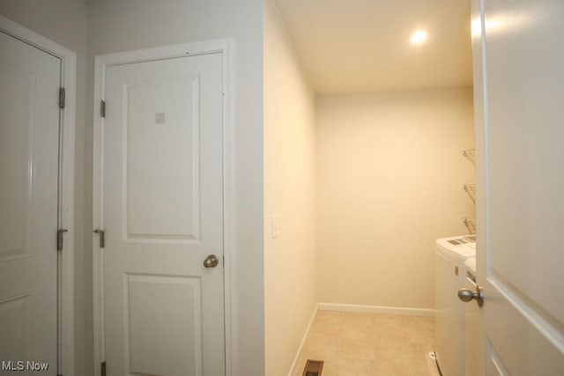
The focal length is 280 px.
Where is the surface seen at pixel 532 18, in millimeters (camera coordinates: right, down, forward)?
(512, -346, 566)

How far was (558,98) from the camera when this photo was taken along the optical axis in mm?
500

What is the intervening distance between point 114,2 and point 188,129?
94 centimetres

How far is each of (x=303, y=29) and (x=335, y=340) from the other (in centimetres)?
260

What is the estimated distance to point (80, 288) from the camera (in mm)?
1628

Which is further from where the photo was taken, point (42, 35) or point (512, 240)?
point (42, 35)

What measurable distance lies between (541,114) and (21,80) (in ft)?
6.65

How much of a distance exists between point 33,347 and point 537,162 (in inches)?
84.6

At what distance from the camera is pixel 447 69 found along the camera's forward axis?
8.43 ft

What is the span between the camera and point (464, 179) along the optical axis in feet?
9.75

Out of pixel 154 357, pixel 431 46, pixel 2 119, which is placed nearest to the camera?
pixel 2 119

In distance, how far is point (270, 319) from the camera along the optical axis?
1522 millimetres

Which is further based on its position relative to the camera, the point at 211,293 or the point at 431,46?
the point at 431,46

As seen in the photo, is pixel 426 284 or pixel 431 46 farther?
pixel 426 284

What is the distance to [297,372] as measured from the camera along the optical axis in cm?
207

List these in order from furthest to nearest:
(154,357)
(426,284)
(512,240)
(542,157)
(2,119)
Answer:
(426,284), (154,357), (2,119), (512,240), (542,157)

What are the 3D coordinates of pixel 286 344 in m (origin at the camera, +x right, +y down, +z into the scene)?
(0.03, 1.06, 1.88)

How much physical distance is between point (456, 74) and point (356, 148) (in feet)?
3.83

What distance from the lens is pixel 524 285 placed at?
0.63 meters

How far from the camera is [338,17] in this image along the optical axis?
5.90 ft

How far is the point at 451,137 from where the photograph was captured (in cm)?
300

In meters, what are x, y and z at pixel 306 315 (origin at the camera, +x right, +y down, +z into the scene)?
(0.23, 1.20, 2.61)

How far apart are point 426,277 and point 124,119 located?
10.5 feet
